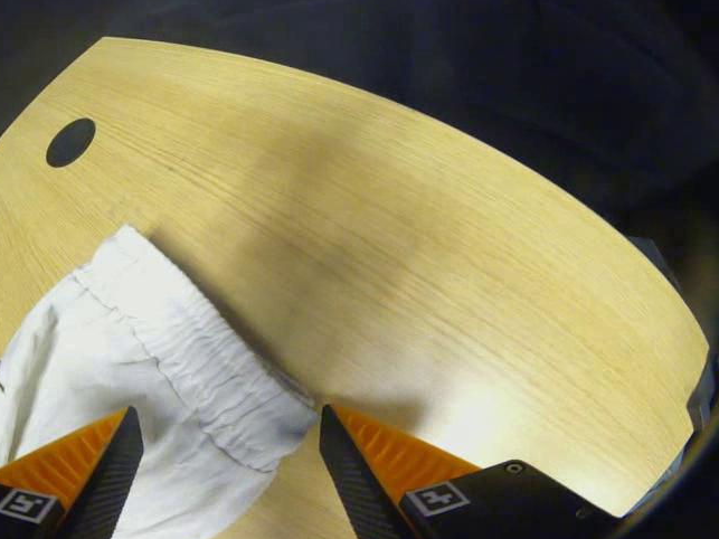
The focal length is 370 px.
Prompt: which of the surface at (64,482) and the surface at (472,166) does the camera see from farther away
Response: That's the surface at (472,166).

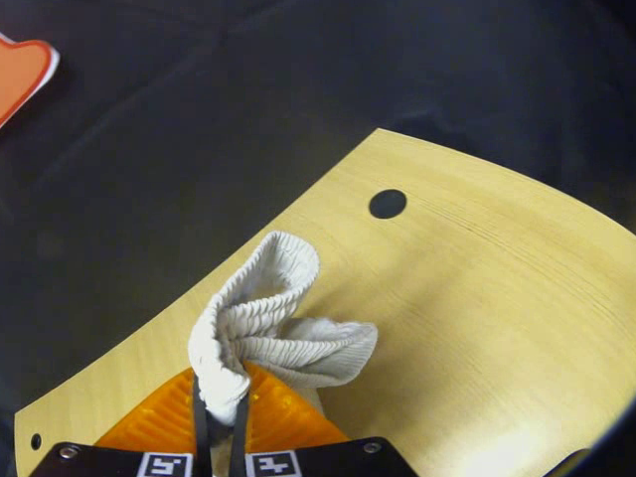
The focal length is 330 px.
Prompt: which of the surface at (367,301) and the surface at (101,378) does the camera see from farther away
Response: That's the surface at (101,378).

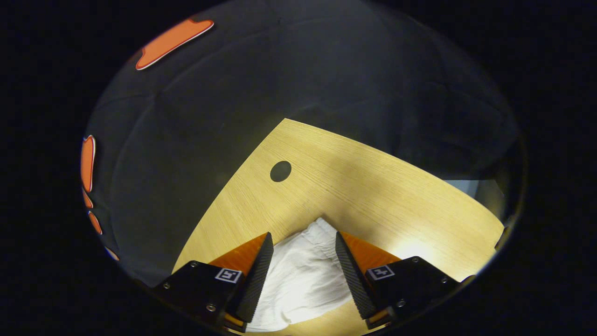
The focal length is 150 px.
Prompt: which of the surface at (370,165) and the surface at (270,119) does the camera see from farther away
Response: That's the surface at (270,119).

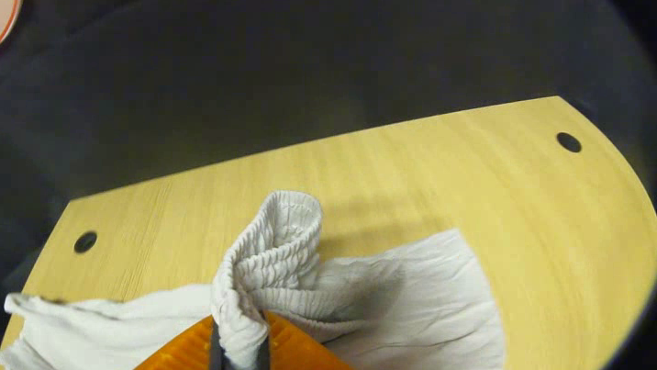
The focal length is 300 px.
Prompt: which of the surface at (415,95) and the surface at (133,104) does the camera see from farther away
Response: That's the surface at (415,95).

